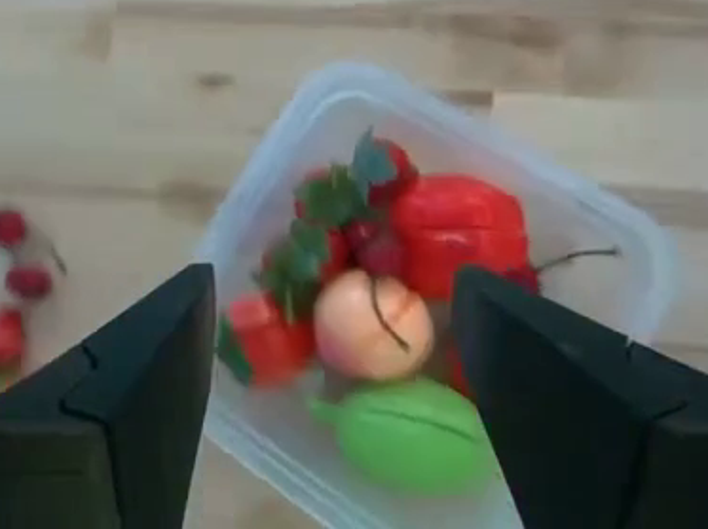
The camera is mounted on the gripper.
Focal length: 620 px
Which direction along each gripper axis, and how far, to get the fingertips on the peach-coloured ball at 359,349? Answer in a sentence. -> It's 19mm right, 107mm down and 133mm forward in the gripper's frame.
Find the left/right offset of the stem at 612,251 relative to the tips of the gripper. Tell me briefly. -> Roughly 146mm right for the stem at 612,251.
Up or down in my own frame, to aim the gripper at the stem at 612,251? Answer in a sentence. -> To aim directly at the stem at 612,251, the end effector must shift, in its own frame, down.
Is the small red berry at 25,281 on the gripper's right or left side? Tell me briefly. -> Left, judging by the image.
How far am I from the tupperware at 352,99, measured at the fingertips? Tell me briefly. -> Something like 241mm.
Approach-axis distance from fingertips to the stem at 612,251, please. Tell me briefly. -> 177mm ahead.
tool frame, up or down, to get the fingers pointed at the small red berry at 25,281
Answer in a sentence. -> In the gripper's own frame, pointing straight at the small red berry at 25,281 requires the gripper to move down.
